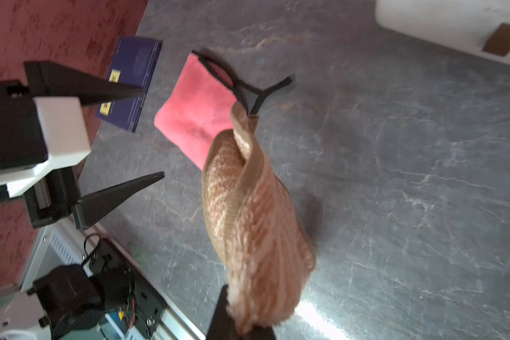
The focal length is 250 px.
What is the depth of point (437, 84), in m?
0.303
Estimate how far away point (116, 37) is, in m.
0.603
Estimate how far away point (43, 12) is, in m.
0.478
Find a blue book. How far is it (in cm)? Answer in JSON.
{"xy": [135, 56], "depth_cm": 53.7}
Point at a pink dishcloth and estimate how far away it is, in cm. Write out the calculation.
Position in the image: (192, 117)
Endpoints: (173, 142), (218, 80)
Size in pixels = √((218 - 173)² + (142 - 80)²) = 77 px
Physical size ≈ 12.6 cm
Depth = focal length · physical size / size in pixels = 250 · 12.6 / 77 = 40.9 cm
